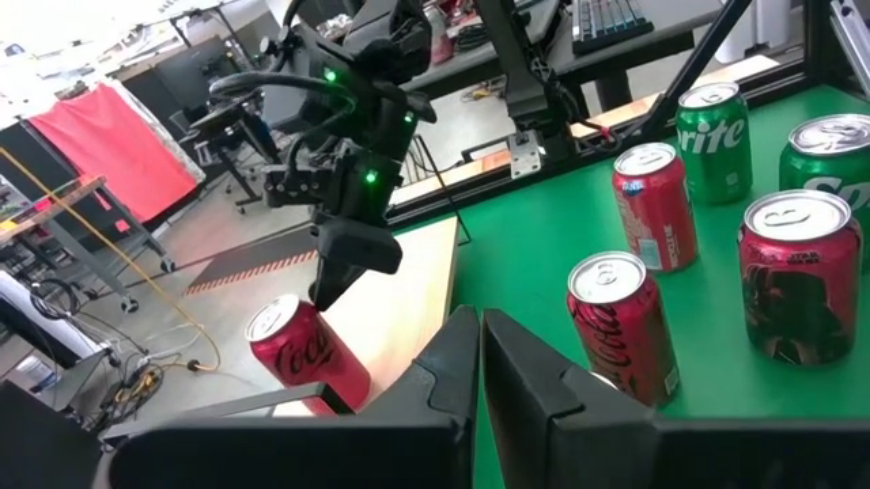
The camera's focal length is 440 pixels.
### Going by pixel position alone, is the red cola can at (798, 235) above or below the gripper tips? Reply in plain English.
In the photo, the red cola can at (798, 235) is above the gripper tips.

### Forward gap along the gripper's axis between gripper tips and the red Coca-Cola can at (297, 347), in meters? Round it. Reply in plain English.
Looking down the gripper's axis, the fingertips are behind the red Coca-Cola can at (297, 347) by 0.24 m.

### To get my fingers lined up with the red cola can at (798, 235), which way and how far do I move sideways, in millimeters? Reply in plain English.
The TCP must translate sideways to align with the red cola can at (798, 235), by 214 mm to the right.

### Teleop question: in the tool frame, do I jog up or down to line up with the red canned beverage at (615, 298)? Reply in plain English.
In gripper coordinates, pointing straight at the red canned beverage at (615, 298) requires the gripper to move down.

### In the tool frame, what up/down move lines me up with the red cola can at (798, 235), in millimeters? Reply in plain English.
The gripper's vertical error to the red cola can at (798, 235), expressed in its own frame, is 30 mm down.

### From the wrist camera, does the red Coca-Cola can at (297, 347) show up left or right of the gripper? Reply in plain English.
Measured against the claw, the red Coca-Cola can at (297, 347) lies left.

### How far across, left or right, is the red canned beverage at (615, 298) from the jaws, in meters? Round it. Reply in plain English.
The arm's lateral step to align the jaws with the red canned beverage at (615, 298) is 0.11 m to the right.

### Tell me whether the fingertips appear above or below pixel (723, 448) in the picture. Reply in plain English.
In the picture, the fingertips are above pixel (723, 448).

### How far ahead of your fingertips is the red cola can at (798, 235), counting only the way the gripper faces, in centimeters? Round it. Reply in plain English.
In the pointing direction, the distance still to close between the jaws and the red cola can at (798, 235) is 16 cm.

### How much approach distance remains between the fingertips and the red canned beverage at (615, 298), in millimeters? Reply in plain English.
The approach-axis offset between the TCP and the red canned beverage at (615, 298) is 171 mm.

